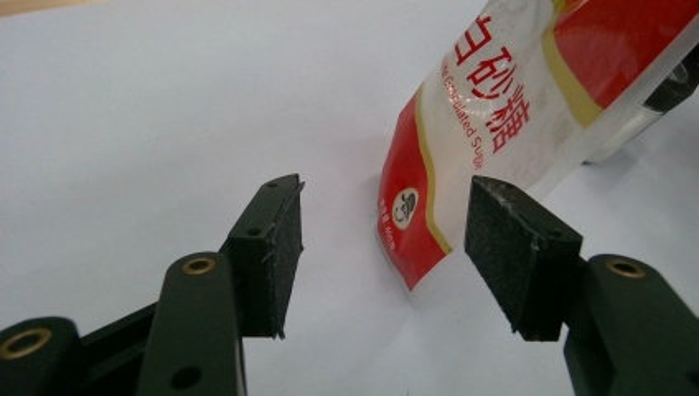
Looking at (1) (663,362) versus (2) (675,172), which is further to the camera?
(2) (675,172)

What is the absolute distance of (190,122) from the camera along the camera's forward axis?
23.1 centimetres

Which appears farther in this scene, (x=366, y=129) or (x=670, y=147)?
(x=670, y=147)

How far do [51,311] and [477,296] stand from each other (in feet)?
0.715

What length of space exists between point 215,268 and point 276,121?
0.625 ft

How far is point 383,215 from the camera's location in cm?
20.3

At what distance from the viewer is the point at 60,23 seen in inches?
9.79

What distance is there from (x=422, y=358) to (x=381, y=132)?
157 millimetres

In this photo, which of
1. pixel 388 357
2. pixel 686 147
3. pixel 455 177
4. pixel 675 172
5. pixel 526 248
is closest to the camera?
pixel 526 248

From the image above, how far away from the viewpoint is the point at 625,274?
0.067 m

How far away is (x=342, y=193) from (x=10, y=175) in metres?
0.179

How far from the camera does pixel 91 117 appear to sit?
8.49 inches

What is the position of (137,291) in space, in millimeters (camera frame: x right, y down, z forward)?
(-103, 45, 172)

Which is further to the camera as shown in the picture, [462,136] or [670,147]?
[670,147]

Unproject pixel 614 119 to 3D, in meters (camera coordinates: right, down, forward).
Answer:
(0.071, -0.021, 0.096)

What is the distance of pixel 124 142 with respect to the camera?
0.696 ft

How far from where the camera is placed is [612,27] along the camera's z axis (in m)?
0.094

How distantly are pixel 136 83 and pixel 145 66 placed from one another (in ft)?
0.057

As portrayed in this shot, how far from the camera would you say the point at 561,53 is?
11.3 cm

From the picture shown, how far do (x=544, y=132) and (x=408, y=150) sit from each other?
0.248 feet

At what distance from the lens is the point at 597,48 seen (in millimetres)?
99

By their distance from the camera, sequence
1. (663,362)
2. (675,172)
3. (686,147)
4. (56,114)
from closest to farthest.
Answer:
(663,362) → (56,114) → (675,172) → (686,147)

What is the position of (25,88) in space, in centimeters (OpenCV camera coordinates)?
(-19.8, -6.7, 21.7)
